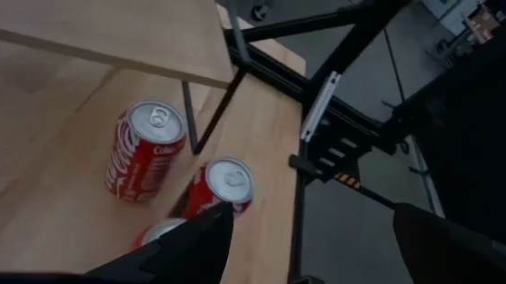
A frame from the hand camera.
- What's the actual width across the can at pixel [151, 130]? Use centimetres.
- Close to 5.7 cm.
